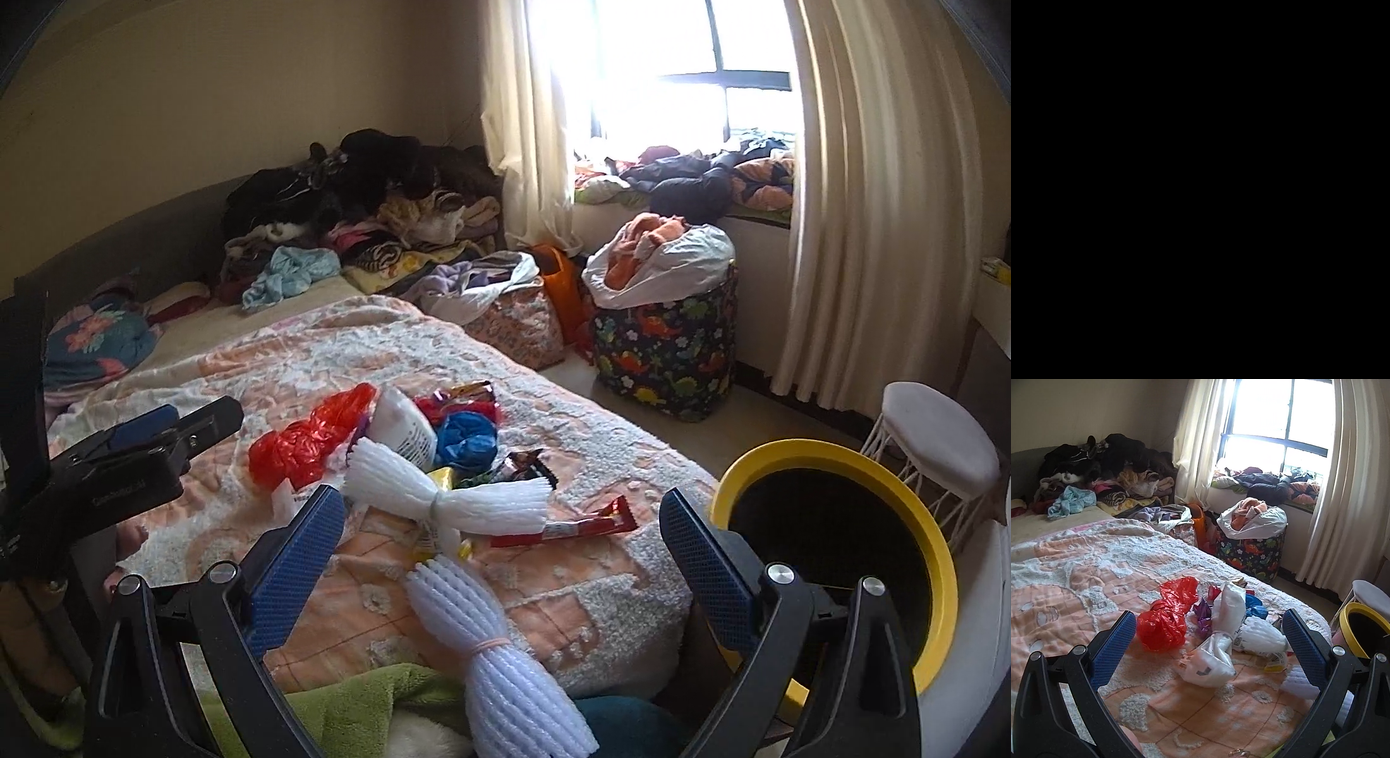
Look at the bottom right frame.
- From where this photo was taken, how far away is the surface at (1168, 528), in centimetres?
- 129.2 centimetres.
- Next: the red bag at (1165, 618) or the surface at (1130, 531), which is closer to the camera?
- The red bag at (1165, 618).
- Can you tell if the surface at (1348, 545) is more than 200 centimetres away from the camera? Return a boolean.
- False
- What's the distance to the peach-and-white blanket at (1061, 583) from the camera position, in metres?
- 0.319 metres.
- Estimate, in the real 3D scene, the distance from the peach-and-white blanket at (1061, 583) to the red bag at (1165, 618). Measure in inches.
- 11.5 inches.
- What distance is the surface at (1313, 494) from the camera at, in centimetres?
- 115.0 centimetres.
